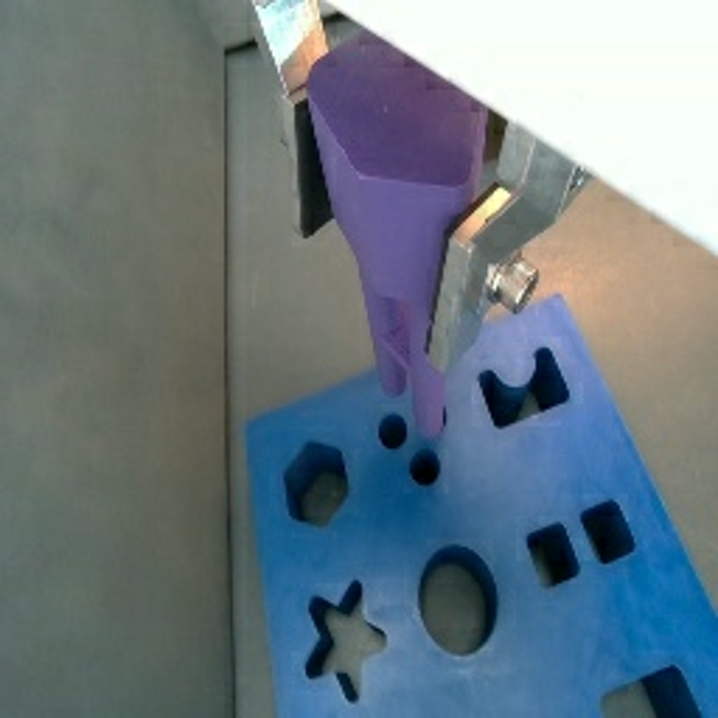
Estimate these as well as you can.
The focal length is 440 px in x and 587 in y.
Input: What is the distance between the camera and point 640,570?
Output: Somewhere near 23.4 centimeters.
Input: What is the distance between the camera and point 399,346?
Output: Somewhere near 20.2 centimeters.
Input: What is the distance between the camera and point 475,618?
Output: Somewhere near 28.0 centimeters.
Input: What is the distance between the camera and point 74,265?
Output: Somewhere near 31.0 centimeters.
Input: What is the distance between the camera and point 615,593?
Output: Somewhere near 23.2 centimeters.
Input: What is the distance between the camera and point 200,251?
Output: Somewhere near 39.5 centimeters.
